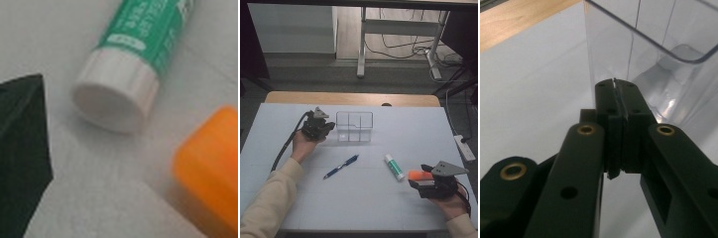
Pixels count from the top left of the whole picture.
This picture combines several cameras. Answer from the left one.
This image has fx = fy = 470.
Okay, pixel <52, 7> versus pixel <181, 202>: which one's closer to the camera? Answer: Pixel <181, 202>.
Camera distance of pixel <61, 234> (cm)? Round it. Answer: 14 cm.
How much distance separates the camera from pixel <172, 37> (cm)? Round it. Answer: 15 cm.
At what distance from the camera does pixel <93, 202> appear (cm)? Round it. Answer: 14 cm.
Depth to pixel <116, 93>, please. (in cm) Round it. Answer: 14 cm.
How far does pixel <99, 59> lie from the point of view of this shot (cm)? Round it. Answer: 14 cm.
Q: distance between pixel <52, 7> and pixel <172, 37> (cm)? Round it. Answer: 6 cm.
